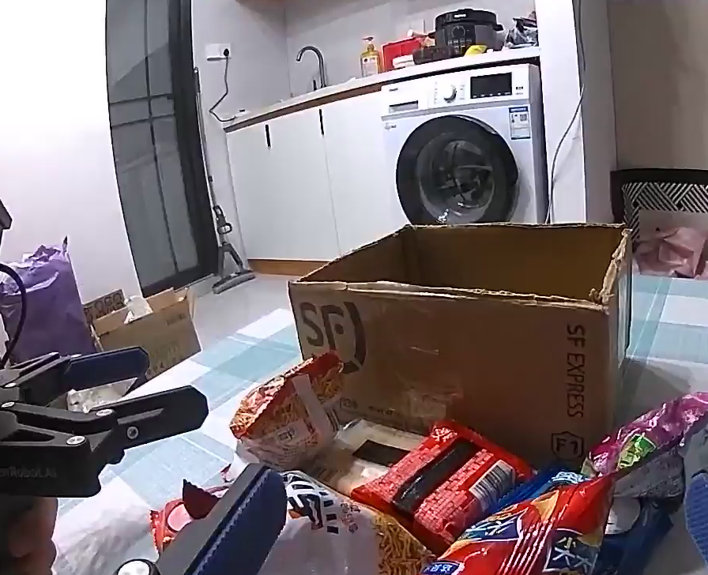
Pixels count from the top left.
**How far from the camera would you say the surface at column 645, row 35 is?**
5.4 feet

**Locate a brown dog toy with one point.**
brown dog toy not found

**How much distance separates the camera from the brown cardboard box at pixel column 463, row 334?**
0.9 feet

